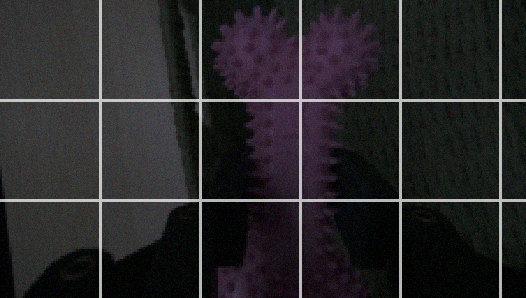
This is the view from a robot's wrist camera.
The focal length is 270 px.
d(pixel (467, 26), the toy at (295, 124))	9.4 in
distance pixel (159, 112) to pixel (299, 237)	8.6 in
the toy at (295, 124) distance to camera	3.0 in
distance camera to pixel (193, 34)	7.1 in
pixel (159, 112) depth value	10.1 in
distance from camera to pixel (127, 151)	10.1 in
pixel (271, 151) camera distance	3.0 in
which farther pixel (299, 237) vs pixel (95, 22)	Pixel (95, 22)
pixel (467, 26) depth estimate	8.8 in
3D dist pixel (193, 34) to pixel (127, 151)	5.5 in
